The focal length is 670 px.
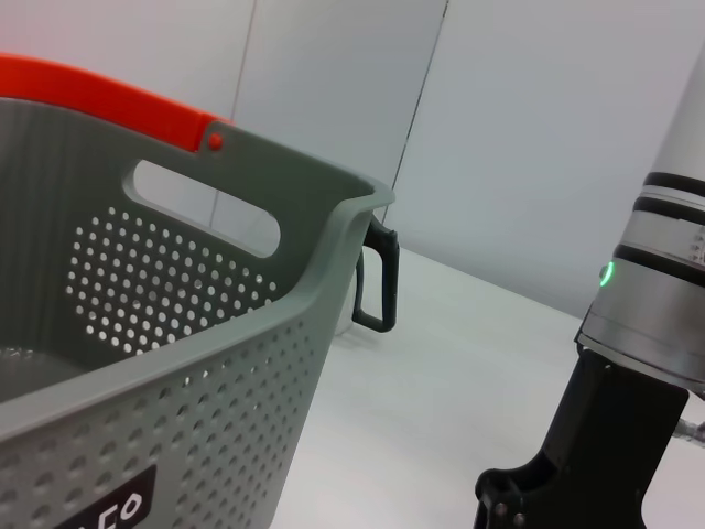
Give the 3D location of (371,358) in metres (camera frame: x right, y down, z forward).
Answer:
(0.023, 0.078, 0.580)

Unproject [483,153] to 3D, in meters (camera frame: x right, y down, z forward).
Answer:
(0.181, -0.152, 0.885)

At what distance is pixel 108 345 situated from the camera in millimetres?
426

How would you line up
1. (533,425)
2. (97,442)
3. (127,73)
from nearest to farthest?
1. (97,442)
2. (127,73)
3. (533,425)

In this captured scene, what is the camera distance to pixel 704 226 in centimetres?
28.8

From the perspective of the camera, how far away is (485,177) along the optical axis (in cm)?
89.1

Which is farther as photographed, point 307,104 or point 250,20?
point 307,104

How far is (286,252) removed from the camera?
0.359 metres

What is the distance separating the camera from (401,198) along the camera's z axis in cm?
94.0

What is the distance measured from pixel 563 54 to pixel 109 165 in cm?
61.7

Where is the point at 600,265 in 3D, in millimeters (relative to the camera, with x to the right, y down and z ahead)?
(326, -5, 862)

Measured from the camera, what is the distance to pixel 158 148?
0.388 meters

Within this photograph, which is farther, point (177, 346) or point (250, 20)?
point (250, 20)

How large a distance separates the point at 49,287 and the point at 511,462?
33.6cm

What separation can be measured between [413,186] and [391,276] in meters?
0.380

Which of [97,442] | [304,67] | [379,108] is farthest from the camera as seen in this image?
[379,108]

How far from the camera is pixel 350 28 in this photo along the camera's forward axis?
70.0 centimetres

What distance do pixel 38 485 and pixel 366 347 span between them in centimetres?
43.7

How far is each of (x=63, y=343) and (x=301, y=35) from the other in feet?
1.179

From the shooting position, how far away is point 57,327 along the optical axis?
436mm

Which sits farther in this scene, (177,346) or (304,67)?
(304,67)

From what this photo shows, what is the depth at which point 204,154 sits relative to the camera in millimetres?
377

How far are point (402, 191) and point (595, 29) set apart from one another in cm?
30.9
